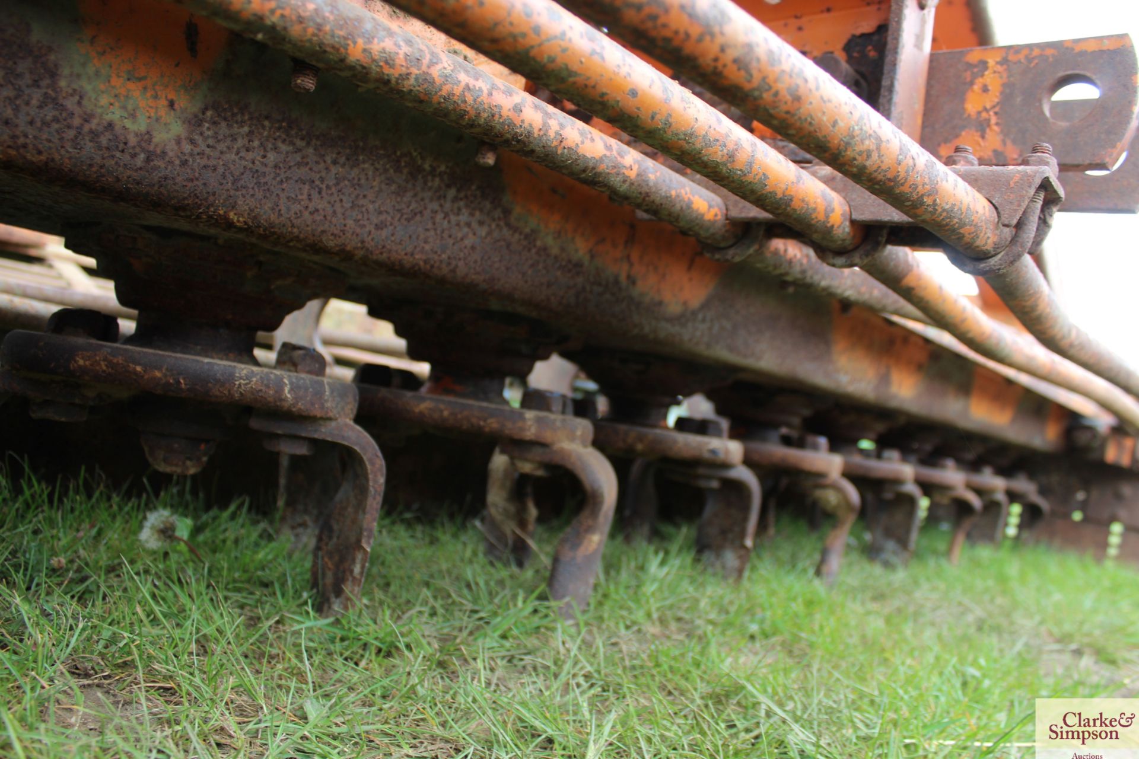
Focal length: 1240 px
length (the bolt head @ (177, 453)): 5.8 centimetres
camera range to the bolt head @ (177, 453): 106.9 centimetres
the curved steel tine @ (341, 510) depth value: 109.1 centimetres
the bolt head @ (177, 453) / the curved steel tine @ (341, 510) distance: 14.9 centimetres
